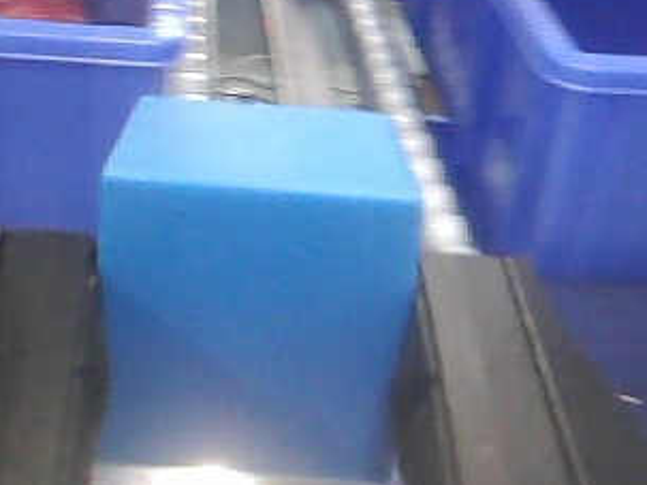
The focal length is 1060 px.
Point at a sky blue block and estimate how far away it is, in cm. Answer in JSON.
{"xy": [261, 225], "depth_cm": 11.1}
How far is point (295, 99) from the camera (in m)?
0.785
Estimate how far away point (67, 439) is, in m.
0.088
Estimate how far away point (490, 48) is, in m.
0.695
